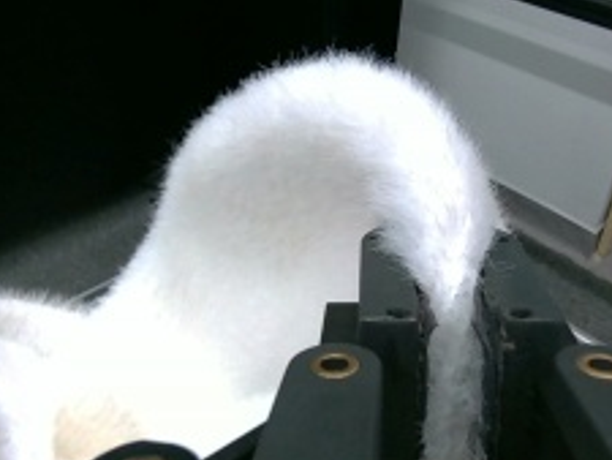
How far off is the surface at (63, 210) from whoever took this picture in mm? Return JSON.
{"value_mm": 1608}
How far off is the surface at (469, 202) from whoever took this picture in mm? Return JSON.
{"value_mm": 105}
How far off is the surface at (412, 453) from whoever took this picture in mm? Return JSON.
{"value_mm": 84}
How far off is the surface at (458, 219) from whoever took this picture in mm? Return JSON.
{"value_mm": 101}
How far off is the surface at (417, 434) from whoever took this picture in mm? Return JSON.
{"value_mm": 84}
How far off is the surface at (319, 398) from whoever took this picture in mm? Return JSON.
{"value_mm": 65}
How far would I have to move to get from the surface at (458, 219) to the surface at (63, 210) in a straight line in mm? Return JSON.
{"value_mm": 1637}
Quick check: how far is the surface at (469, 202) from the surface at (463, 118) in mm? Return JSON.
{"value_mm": 1586}
